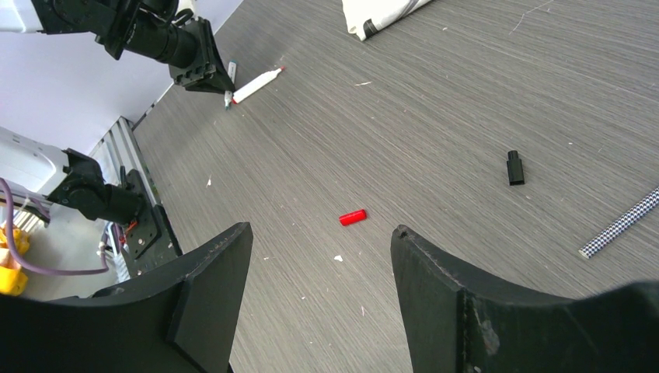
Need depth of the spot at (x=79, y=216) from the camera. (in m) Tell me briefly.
That's 0.74 m.
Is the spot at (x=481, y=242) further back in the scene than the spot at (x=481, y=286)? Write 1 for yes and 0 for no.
1
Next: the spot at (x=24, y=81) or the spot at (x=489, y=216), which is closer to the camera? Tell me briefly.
It looks like the spot at (x=489, y=216) is nearer.
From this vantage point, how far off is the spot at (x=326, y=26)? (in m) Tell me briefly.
Somewhere near 0.55 m.
